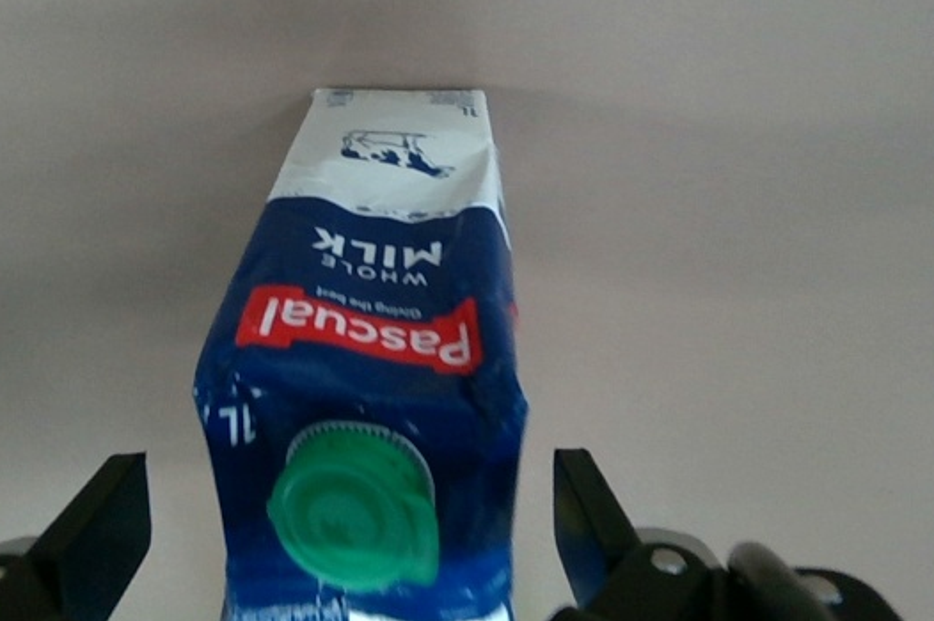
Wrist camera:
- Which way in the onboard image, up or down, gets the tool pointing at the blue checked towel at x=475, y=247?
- Not in view.
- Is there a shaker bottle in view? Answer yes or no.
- No.
